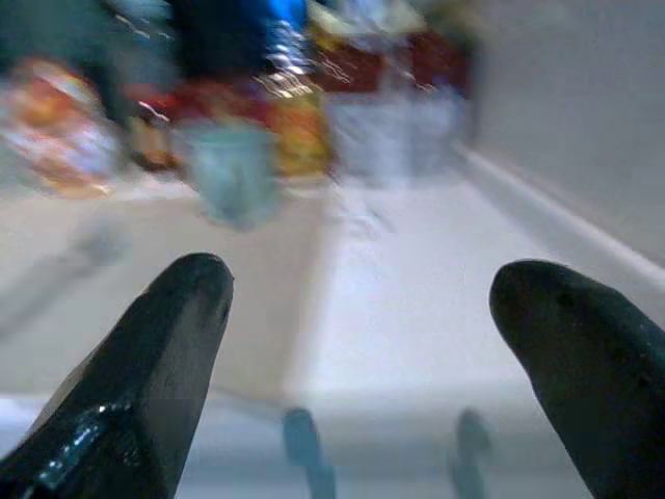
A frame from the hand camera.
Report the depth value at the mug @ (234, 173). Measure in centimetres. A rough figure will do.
About 39 cm from the camera.
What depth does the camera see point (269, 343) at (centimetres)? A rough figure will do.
23 cm or so.
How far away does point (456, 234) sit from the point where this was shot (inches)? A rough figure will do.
14 in or so.
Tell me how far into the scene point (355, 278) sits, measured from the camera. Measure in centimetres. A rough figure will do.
Roughly 30 cm.
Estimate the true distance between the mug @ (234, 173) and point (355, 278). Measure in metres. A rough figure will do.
approx 0.17 m
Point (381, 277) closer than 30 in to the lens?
Yes
